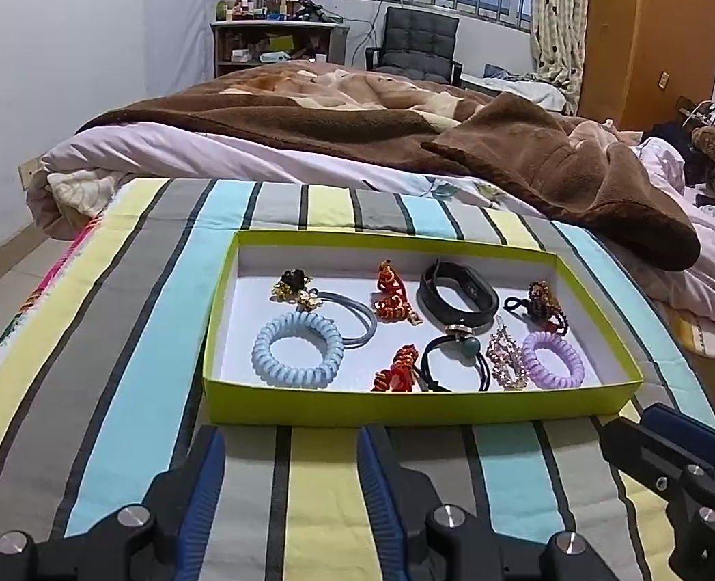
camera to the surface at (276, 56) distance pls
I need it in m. About 2.178 m.
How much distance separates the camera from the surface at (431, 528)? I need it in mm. About 73 mm.
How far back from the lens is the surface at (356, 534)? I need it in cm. About 16.8 cm.
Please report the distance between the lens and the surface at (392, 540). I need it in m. About 0.075 m.
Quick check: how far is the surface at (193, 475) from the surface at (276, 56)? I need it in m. About 2.568 m.
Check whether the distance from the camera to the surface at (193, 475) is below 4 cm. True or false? False.
